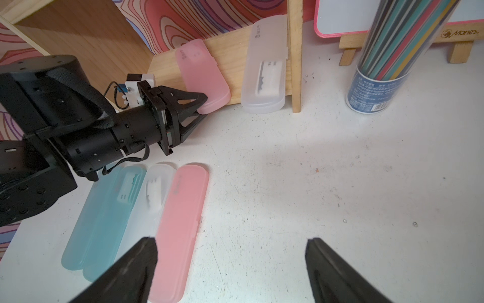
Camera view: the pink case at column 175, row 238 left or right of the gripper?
left
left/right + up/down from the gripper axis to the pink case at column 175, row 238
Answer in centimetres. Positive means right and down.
(-10.7, 17.9)
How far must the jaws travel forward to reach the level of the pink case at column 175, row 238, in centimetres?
14.5
